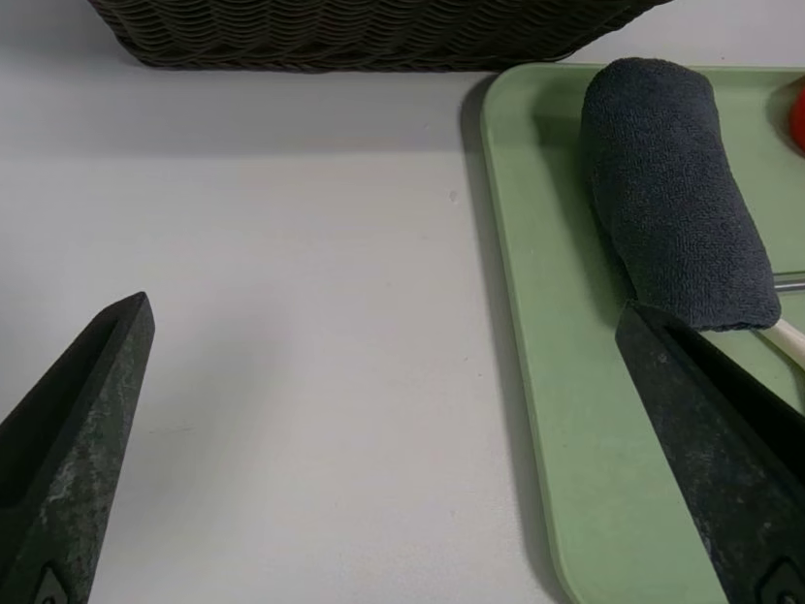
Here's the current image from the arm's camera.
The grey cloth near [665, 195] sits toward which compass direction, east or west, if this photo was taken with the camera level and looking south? west
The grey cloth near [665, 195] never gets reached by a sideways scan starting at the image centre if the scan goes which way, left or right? left
